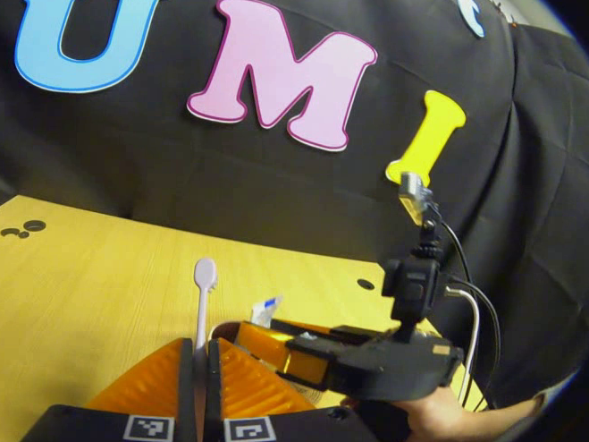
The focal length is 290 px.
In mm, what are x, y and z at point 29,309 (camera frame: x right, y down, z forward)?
(-354, 150, 253)

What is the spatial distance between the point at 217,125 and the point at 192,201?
202 millimetres

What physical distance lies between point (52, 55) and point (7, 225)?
1.366 ft

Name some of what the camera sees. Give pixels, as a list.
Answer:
- white toothbrush (205, 289)

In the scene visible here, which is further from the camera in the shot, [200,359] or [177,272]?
[177,272]

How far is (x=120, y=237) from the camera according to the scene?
0.511 meters

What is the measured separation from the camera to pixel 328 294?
24.30 inches

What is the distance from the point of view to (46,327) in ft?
0.814

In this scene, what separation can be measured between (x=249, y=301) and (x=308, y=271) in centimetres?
21.8

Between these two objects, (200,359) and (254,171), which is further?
(254,171)

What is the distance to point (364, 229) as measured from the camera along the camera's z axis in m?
0.774

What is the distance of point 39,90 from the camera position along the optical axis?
333mm

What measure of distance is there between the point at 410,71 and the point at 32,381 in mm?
905

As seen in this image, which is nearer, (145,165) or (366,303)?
(145,165)

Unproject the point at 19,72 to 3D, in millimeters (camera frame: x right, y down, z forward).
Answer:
(-495, -344, 284)

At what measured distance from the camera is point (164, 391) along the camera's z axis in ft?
0.265

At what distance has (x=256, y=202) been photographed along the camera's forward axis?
63.6 cm

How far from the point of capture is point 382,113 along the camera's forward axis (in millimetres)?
588
